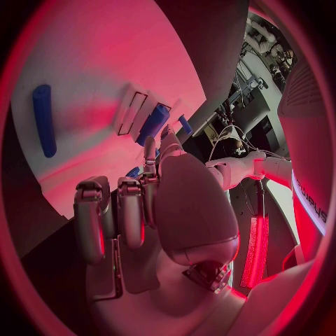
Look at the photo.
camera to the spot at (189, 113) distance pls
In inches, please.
10.2 inches

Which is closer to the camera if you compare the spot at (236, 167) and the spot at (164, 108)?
the spot at (164, 108)

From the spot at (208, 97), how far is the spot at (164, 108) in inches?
10.3 inches

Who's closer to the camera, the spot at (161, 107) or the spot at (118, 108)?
the spot at (118, 108)

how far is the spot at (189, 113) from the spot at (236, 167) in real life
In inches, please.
11.0 inches

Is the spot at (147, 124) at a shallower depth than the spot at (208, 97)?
yes

